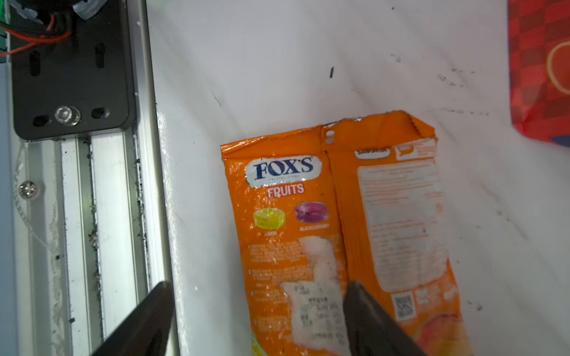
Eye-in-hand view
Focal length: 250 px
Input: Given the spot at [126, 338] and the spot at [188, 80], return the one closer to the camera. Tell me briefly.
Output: The spot at [126, 338], it seems.
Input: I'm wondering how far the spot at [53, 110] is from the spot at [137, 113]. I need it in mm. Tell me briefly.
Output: I get 49 millimeters.
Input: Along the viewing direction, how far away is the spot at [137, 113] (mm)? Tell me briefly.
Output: About 153 millimeters from the camera.
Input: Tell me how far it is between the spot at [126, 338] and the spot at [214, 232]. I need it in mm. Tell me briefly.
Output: I'd say 93 millimeters.
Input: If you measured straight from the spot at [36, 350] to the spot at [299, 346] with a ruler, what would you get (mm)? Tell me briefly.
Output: My estimate is 152 millimeters.
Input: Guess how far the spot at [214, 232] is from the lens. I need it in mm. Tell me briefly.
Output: Roughly 159 millimeters from the viewpoint.
